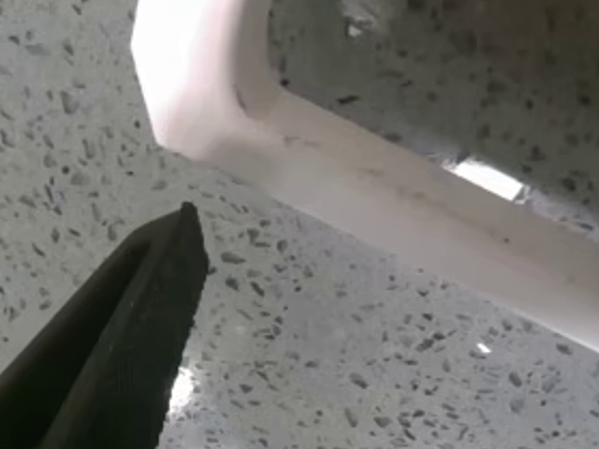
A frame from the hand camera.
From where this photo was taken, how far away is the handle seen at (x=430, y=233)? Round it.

About 11 centimeters.

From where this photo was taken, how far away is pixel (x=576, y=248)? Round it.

About 11 centimeters.

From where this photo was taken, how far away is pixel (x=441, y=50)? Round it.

About 13 centimeters.

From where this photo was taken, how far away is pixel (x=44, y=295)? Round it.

About 19 centimeters.

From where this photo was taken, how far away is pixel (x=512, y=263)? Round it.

About 11 centimeters.

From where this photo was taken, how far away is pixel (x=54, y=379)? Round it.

About 9 centimeters.

